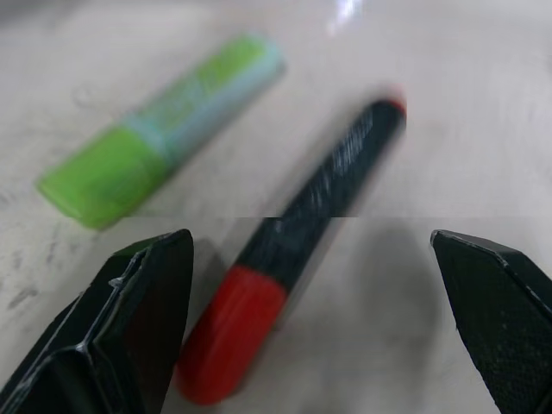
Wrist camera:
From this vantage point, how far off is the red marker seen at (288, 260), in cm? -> 9.7 cm
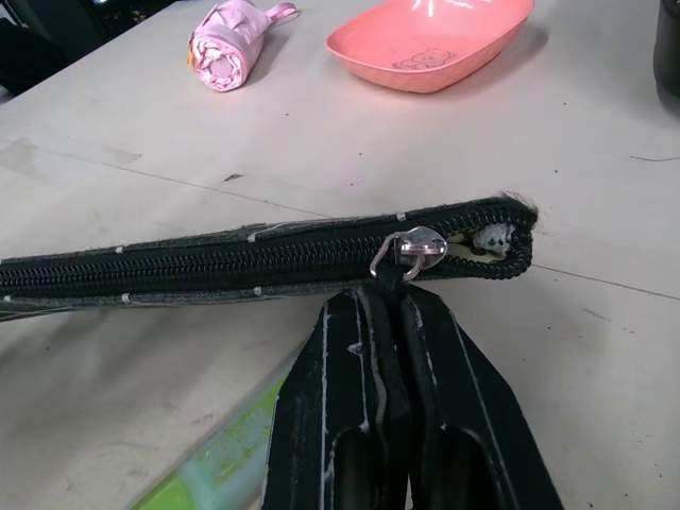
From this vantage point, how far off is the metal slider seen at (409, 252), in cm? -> 8.8 cm
